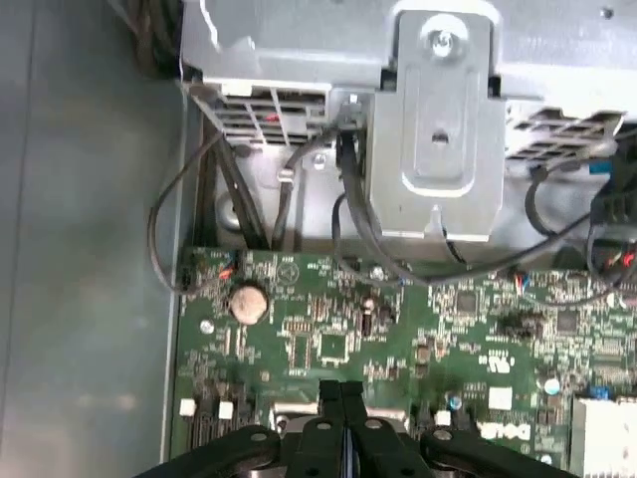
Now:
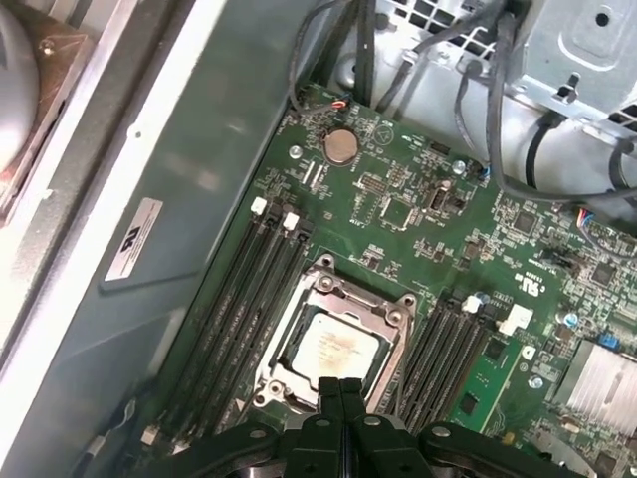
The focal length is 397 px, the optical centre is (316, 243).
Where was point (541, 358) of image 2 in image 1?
[540, 433]
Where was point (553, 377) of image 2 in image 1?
[560, 447]
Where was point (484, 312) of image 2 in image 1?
[459, 421]
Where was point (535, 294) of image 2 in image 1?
[507, 370]
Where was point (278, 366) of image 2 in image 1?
out of view
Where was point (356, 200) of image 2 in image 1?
[287, 350]
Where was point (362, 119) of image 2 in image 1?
[260, 265]
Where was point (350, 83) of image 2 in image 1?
[237, 225]
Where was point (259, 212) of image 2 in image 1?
[191, 414]
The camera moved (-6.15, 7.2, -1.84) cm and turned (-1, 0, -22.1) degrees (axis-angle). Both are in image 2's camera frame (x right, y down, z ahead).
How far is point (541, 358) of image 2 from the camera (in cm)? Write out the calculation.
Match in image 1: (540, 433)
Lens distortion: small
Corrected for the turn = (540, 433) rotated by (1, 0, 22.1) degrees = (452, 494)
Disparity in y = 494 - 358 = 136 px
Pixels from centre = 494 - 243 = 251 px
Depth = (focal length * move down - pixels from centre * move ahead) / disparity = (397 * 7.2 - 251 * (-1.84)) / 136 = (2858.4 - (-461.84)) / 136 = 3320.24 / 136 = 24.4 cm
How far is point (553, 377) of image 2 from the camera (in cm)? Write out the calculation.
Match in image 1: (560, 447)
Lens distortion: small
Corrected for the turn = (560, 447) rotated by (1, 0, 22.1) degrees = (465, 514)
Disparity in y = 514 - 377 = 137 px
Pixels from centre = 514 - 243 = 271 px
Depth = (focal length * move down - pixels from centre * move ahead) / disparity = (397 * 7.2 - 271 * (-1.84)) / 137 = (2858.4 - (-498.64)) / 137 = 3357.04 / 137 = 24.5 cm
